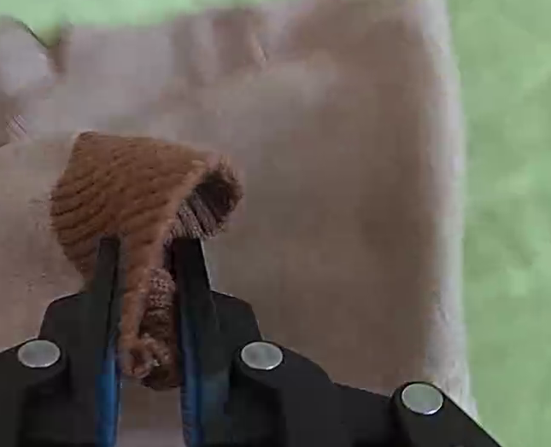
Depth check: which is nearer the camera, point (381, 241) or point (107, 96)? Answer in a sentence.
It's point (381, 241).
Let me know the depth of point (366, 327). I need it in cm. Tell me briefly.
Roughly 14.9 cm from the viewpoint.
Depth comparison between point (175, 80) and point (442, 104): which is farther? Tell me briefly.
Looks like point (175, 80).
